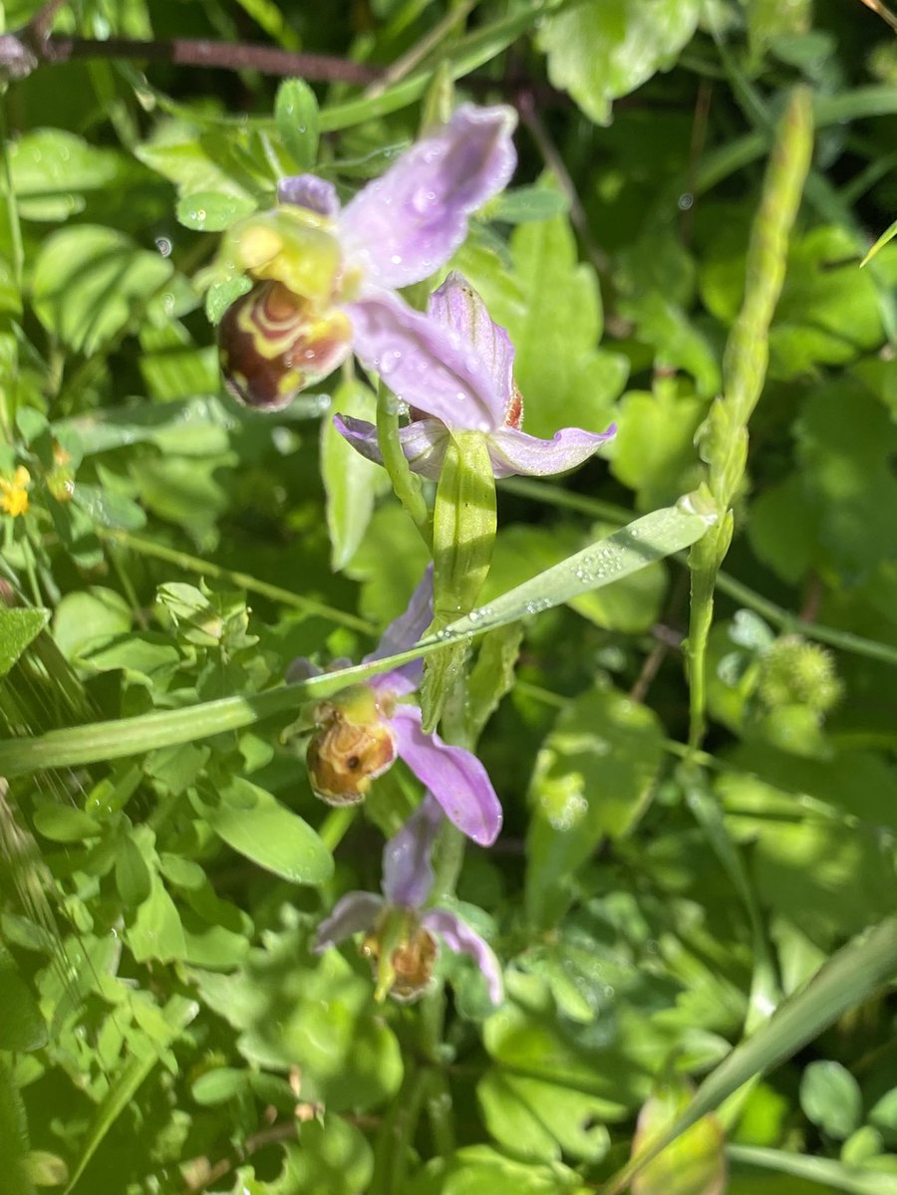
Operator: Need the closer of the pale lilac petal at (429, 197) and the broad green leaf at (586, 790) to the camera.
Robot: pale lilac petal
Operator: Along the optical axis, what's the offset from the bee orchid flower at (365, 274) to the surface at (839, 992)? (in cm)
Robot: 2.2
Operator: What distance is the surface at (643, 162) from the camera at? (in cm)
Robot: 24.7
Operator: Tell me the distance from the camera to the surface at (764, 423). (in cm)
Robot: 24.0
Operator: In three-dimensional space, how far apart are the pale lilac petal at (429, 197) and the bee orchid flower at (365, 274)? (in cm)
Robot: 0.9
